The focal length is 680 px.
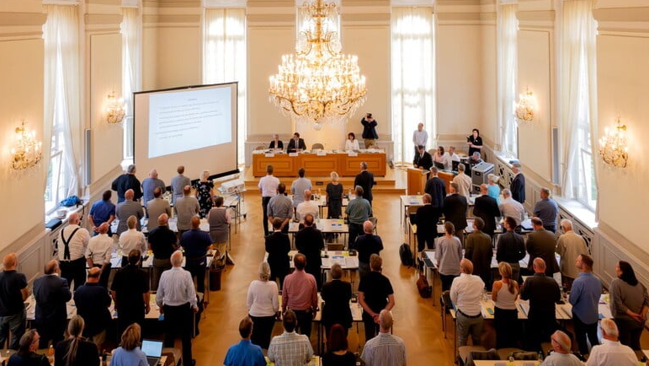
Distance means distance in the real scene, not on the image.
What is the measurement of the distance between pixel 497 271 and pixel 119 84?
9323 mm

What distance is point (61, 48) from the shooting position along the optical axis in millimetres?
12322

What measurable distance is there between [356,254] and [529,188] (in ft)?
19.6

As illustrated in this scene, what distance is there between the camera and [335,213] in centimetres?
1259

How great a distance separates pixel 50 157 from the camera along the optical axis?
39.3 feet

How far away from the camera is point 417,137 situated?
18.8m

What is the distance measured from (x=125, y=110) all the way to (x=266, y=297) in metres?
9.00

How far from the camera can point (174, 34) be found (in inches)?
784

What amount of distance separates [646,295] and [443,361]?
96.9 inches

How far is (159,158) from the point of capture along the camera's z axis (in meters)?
14.3

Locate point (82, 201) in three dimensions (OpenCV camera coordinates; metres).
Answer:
(-4.51, 0.35, 12.67)

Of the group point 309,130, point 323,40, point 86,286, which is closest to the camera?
point 86,286

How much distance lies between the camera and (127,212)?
35.6 feet

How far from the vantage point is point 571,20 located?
40.8 feet

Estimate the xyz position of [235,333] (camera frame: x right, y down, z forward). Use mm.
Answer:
(-1212, 2040, 9260)

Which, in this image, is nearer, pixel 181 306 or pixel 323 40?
pixel 181 306

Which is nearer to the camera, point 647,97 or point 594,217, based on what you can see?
point 647,97

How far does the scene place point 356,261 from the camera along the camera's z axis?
9555 mm

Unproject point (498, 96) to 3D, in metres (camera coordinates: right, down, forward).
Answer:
(4.56, -2.26, 17.84)

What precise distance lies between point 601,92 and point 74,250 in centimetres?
800

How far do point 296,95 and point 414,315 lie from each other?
396 cm

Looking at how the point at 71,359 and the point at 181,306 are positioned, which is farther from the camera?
the point at 181,306

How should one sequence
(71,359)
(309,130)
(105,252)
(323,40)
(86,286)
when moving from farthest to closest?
(309,130) > (323,40) > (105,252) > (86,286) > (71,359)
